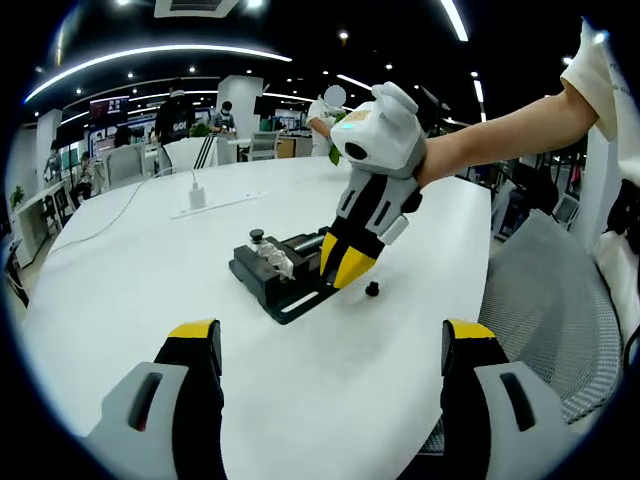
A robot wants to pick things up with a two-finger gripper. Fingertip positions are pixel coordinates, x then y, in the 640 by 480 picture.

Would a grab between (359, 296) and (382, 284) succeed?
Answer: Yes

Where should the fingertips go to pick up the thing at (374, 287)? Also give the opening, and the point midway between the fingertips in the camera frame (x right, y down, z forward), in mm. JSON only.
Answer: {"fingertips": [[363, 281], [381, 301]], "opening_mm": 42, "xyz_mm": [57, 76, 265]}

